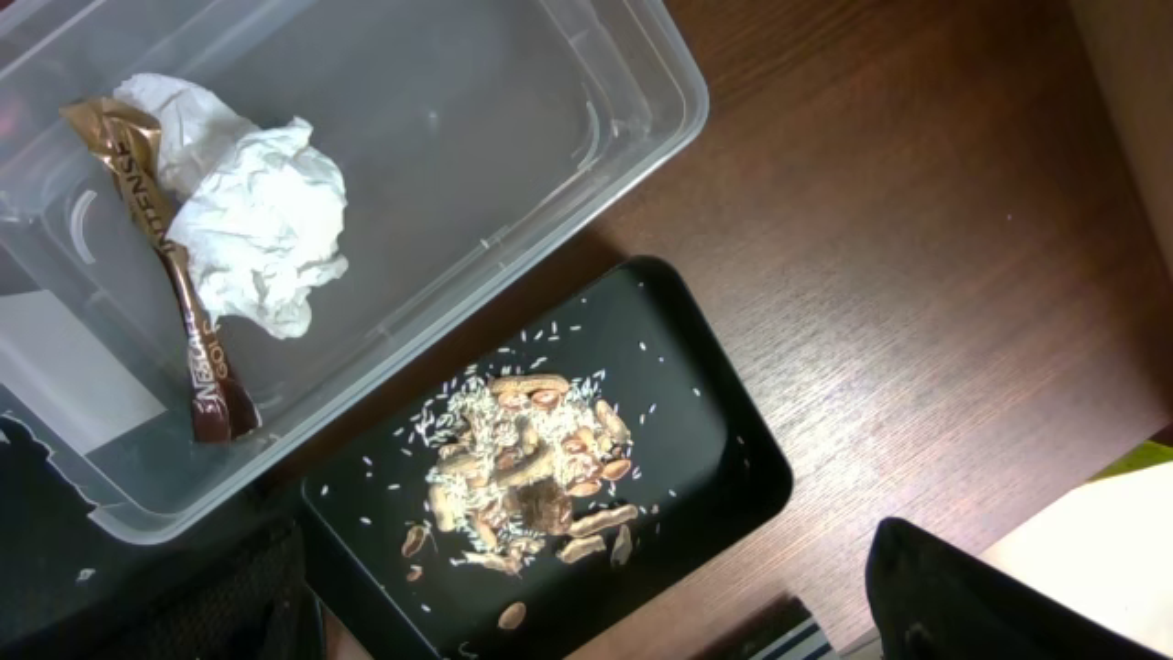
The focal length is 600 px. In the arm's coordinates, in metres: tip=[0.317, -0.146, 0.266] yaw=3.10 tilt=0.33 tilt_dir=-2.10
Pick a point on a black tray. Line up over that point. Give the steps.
Black tray: at (706, 455)
Spot straight below the gripper: (512, 321)
Gap right in the image ≈ 0.129 m
Gap up in the image ≈ -0.092 m
Image right, in the arm's axes = (cos(yaw), sin(yaw)) = (cos(3.10), sin(3.10)) = (-0.999, 0.042)
Image up, in the arm's axes = (-sin(yaw), cos(yaw)) = (-0.042, -0.999)
Move = gap right * image right + gap up * image up = 0.129 * (-0.999, 0.042) + (-0.092) * (-0.042, -0.999) = (-0.125, 0.097) m
New position = tip + move = (0.317, -0.146) + (-0.125, 0.097) = (0.192, -0.049) m
Distance to move = sqrt((-0.125)^2 + 0.097^2) = 0.158 m
Lined up to begin with (within 0.02 m)? 0.158 >= 0.02, so no
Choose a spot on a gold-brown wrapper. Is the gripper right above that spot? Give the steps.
Gold-brown wrapper: at (116, 129)
Spot straight below the gripper: (512, 321)
Gap right in the image ≈ -0.182 m
Gap up in the image ≈ 0.098 m
Image right, in the arm's axes = (cos(yaw), sin(yaw)) = (cos(3.10), sin(3.10)) = (-0.999, 0.042)
Image up, in the arm's axes = (-sin(yaw), cos(yaw)) = (-0.042, -0.999)
Move = gap right * image right + gap up * image up = -0.182 * (-0.999, 0.042) + 0.098 * (-0.042, -0.999) = (0.178, -0.106) m
New position = tip + move = (0.317, -0.146) + (0.178, -0.106) = (0.495, -0.252) m
Distance to move = sqrt(0.178^2 + (-0.106)^2) = 0.207 m
Lined up (within 0.02 m)? 0.207 >= 0.02, so no
